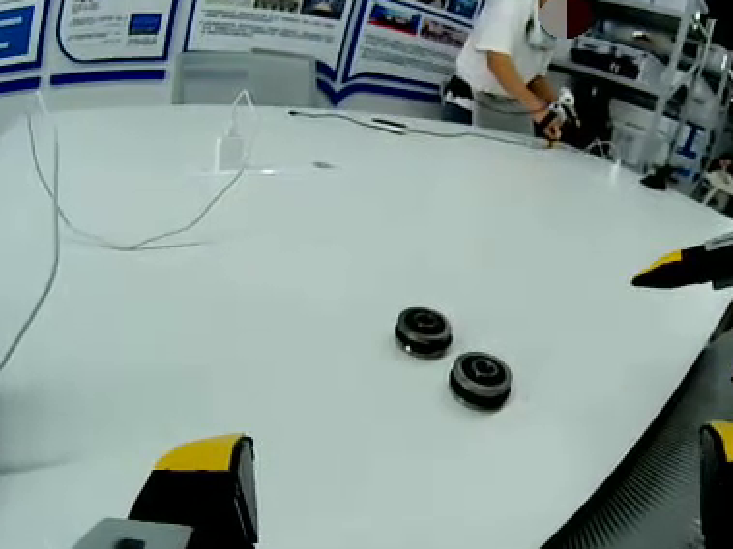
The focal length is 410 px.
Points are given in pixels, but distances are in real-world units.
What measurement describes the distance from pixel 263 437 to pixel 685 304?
21.10 inches

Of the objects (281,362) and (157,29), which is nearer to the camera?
(281,362)

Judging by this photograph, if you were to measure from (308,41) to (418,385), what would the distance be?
235.7 cm

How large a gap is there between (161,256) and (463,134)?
3.695ft

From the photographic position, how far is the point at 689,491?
0.184 meters

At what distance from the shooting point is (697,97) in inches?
96.33

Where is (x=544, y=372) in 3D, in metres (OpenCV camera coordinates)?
(0.139, 0.081, 0.299)

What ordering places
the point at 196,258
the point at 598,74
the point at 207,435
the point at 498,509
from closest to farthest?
the point at 498,509 < the point at 207,435 < the point at 196,258 < the point at 598,74

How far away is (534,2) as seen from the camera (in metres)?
1.358

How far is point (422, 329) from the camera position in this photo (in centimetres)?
30.0

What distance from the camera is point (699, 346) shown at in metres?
0.344

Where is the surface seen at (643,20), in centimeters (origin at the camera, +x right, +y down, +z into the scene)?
(178.0, -177.3, 192.3)

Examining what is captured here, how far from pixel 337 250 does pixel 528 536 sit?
0.324 meters

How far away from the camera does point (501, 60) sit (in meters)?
1.444

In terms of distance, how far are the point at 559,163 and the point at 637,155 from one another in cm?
158.7

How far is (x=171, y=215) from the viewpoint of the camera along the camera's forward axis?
437 mm

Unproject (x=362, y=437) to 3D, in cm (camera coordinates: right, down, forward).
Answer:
(-0.6, 9.7, 23.2)

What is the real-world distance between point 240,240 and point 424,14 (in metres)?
2.591

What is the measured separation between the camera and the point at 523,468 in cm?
21.6

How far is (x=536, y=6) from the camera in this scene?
1352 mm

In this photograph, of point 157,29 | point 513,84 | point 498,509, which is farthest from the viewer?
point 157,29

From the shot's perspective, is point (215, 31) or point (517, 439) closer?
point (517, 439)

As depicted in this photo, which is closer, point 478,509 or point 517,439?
point 478,509
